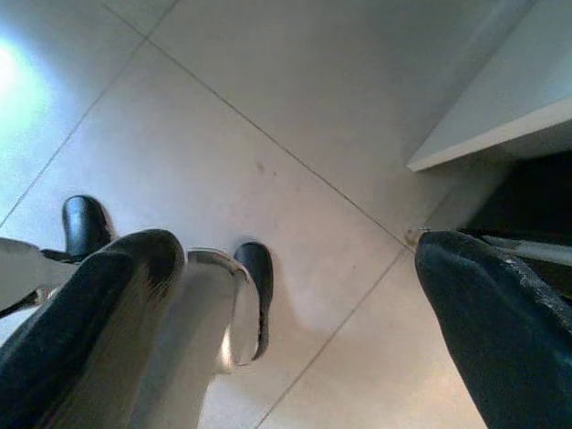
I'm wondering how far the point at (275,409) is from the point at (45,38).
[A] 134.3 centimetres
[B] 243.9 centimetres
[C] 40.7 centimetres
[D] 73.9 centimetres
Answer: D
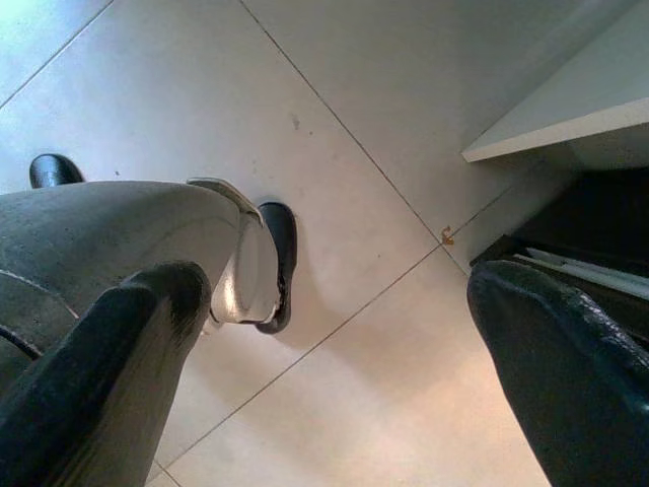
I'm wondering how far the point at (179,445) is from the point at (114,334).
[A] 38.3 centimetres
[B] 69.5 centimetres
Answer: B
